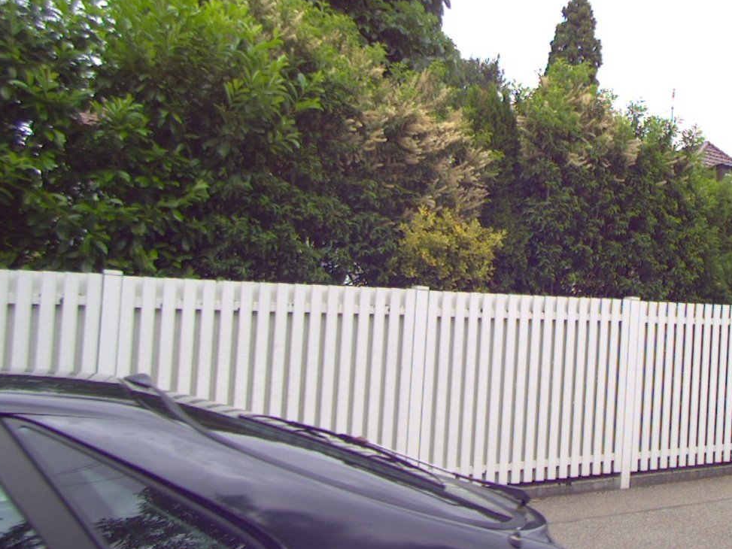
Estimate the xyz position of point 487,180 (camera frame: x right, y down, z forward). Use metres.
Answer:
(1.04, -0.77, 6.29)

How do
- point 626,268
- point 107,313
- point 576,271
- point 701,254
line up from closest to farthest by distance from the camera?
1. point 107,313
2. point 576,271
3. point 701,254
4. point 626,268

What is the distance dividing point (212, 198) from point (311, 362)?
1.31 m

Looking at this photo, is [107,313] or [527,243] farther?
[527,243]

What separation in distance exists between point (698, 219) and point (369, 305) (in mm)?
3951

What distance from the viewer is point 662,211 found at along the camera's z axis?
6.78 metres

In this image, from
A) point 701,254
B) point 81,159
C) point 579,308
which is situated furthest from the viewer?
point 701,254

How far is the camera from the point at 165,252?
5.36 metres

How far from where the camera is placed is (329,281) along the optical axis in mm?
5543

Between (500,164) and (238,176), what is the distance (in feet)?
7.48

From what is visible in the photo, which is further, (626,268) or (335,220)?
(626,268)

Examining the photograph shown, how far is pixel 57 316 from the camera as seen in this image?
4809 mm

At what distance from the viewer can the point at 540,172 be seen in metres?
6.30

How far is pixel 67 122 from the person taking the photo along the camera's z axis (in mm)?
5200

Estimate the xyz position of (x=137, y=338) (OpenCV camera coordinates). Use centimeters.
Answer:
(-143, 40, 496)

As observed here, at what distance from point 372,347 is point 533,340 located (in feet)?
4.86

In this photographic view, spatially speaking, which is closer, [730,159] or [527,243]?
[527,243]

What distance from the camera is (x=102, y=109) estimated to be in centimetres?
498

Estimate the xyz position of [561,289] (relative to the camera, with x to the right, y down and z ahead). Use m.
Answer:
(1.93, 0.14, 7.14)

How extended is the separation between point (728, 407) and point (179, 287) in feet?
17.3

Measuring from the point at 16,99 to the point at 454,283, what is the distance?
3.24m

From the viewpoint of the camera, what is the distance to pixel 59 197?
5.97 metres

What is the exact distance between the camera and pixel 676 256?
23.7 ft
